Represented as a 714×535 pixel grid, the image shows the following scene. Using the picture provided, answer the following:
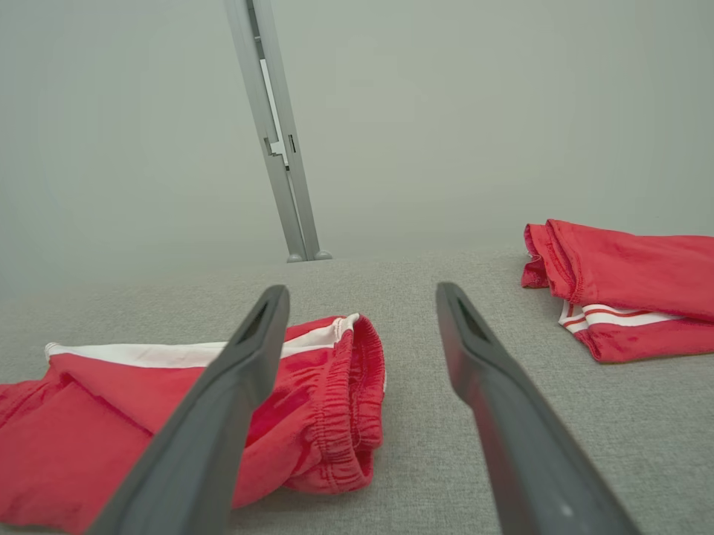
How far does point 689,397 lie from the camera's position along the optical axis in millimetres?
237

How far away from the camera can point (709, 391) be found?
0.238 m

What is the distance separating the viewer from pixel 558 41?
62.7 cm

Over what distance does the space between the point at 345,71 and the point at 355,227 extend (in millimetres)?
308

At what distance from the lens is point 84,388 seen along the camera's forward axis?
10.96 inches

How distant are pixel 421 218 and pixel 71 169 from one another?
2.567 ft

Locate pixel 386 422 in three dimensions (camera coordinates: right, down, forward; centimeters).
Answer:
(2.0, 10.5, 25.0)

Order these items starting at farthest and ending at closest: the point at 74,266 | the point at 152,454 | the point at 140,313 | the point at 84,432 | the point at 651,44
1. the point at 74,266
2. the point at 651,44
3. the point at 140,313
4. the point at 84,432
5. the point at 152,454

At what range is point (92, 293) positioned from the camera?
0.512 meters

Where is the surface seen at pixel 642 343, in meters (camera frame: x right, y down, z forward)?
(0.211, 0.056, 0.271)

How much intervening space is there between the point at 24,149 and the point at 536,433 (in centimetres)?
108.5

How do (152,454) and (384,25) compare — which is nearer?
(152,454)

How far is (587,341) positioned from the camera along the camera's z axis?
0.935ft

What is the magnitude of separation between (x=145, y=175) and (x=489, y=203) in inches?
29.10

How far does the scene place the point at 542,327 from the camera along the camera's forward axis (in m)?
0.313

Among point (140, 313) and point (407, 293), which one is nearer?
point (407, 293)

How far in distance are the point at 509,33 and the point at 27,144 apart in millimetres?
1004

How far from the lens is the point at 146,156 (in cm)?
76.9

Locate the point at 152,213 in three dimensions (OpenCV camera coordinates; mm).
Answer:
(-467, -123, 828)

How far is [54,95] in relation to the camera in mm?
719

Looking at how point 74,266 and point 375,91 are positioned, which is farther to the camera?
point 74,266

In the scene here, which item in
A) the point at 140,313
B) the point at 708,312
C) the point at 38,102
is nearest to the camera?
the point at 708,312

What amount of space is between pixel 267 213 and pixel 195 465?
786 mm
